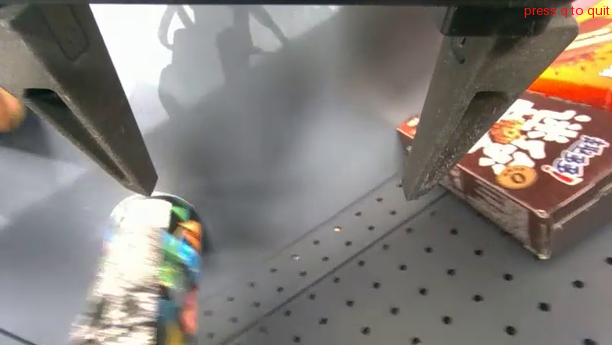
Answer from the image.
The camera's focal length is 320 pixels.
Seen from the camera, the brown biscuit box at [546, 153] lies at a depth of 201 mm.
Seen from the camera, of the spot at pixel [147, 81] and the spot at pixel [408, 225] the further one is the spot at pixel [408, 225].
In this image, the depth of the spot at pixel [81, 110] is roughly 80 mm.
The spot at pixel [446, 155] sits 97 mm from the camera.
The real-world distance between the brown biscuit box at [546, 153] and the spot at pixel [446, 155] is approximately 150 mm.
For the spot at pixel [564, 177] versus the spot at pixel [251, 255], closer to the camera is the spot at pixel [564, 177].
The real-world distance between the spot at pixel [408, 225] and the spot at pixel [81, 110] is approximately 246 mm.
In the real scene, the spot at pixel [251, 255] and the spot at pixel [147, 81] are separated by 177 mm, point to point.
